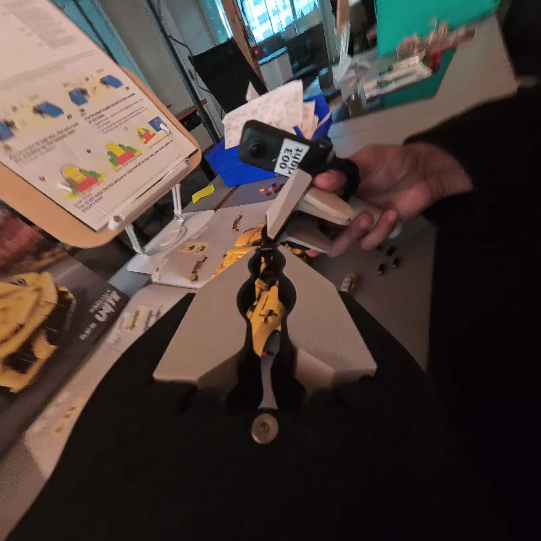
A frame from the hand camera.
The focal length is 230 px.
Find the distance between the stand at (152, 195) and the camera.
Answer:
16.8in
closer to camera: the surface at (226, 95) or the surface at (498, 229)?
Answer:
the surface at (498, 229)
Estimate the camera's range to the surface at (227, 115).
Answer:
25.9in
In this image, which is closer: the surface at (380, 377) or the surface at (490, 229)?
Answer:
the surface at (380, 377)
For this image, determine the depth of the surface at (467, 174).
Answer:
9.0in
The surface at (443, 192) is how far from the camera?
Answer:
9.1in
